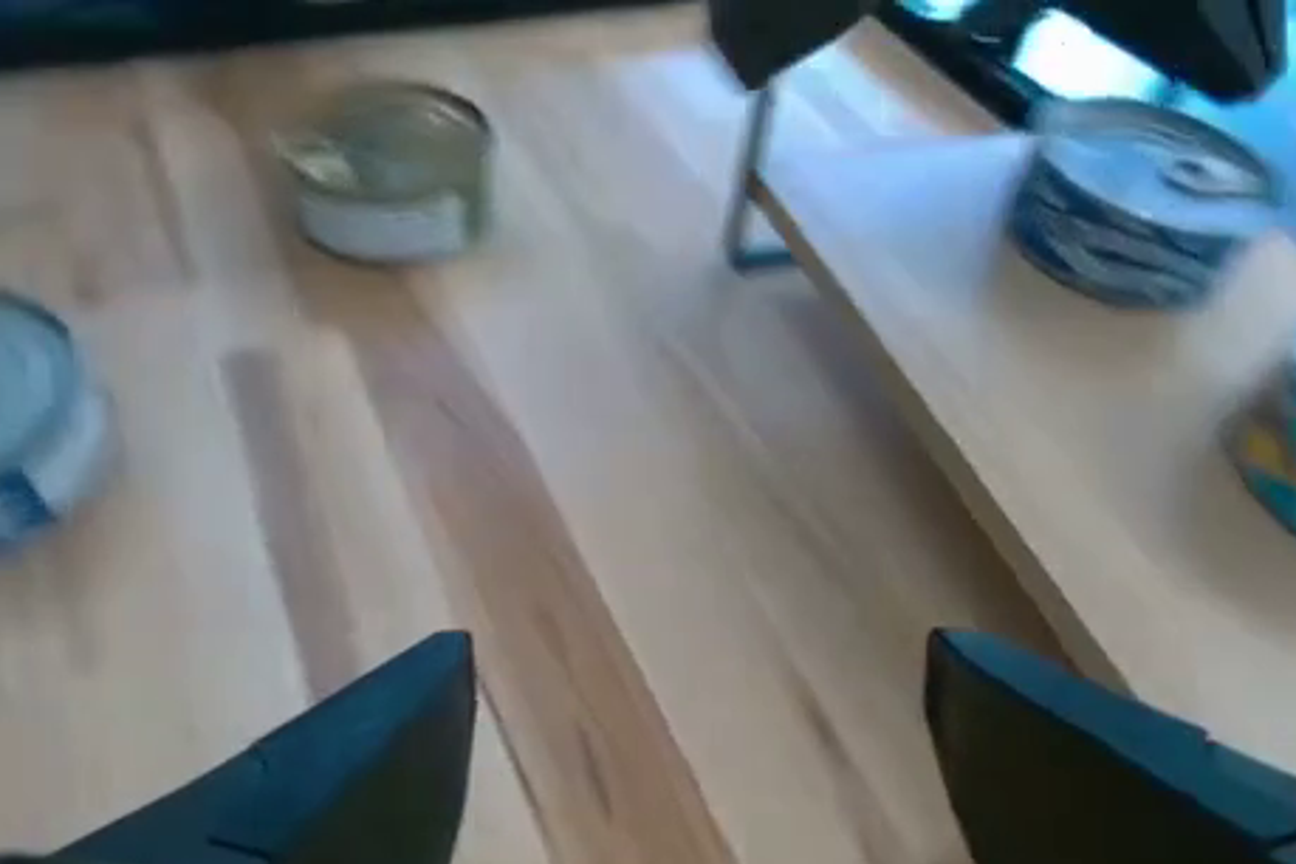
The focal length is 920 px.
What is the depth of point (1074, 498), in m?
0.261
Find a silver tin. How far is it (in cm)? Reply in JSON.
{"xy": [388, 153], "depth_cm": 35.9}
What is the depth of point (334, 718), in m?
0.079
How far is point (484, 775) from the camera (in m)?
0.239
